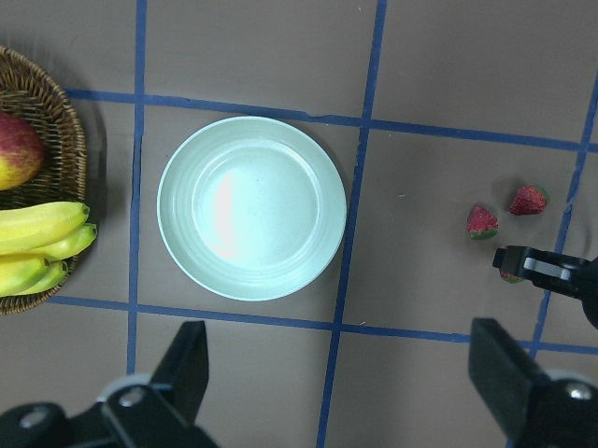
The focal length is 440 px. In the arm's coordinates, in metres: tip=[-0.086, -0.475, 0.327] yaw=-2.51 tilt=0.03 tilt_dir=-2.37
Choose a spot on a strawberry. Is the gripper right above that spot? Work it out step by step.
Strawberry: at (530, 201)
Going straight down, the gripper lands at: (314, 199)
Offset right in the image ≈ 0.224 m
Offset up in the image ≈ -0.004 m
Image right, in the arm's axes = (cos(yaw), sin(yaw)) = (cos(-2.51), sin(-2.51)) = (-0.807, -0.590)
Image up, in the arm's axes = (-sin(yaw), cos(yaw)) = (0.590, -0.807)
Move = offset right × image right + offset up × image up = 0.224 × (-0.807, -0.590) + (-0.004) × (0.590, -0.807) = (-0.183, -0.129) m
Goal = tip + move = (-0.086, -0.475) + (-0.183, -0.129) = (-0.269, -0.604) m
Distance to move = √((-0.183)² + (-0.129)²) = 0.224 m
Lined up (within 0.02 m)? 0.224 ≥ 0.02, so no
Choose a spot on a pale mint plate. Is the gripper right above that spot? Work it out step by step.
Pale mint plate: at (252, 204)
Going straight down, the gripper lands at: (314, 199)
Offset right in the image ≈ -0.067 m
Offset up in the image ≈ -0.005 m
Image right, in the arm's axes = (cos(yaw), sin(yaw)) = (cos(-2.51), sin(-2.51)) = (-0.807, -0.590)
Image up, in the arm's axes = (-sin(yaw), cos(yaw)) = (0.590, -0.807)
Move = offset right × image right + offset up × image up = -0.067 × (-0.807, -0.590) + (-0.005) × (0.590, -0.807) = (0.051, 0.044) m
Goal = tip + move = (-0.086, -0.475) + (0.051, 0.044) = (-0.035, -0.431) m
Distance to move = √(0.051² + 0.044²) = 0.067 m
Lined up (within 0.02 m)? 0.067 ≥ 0.02, so no
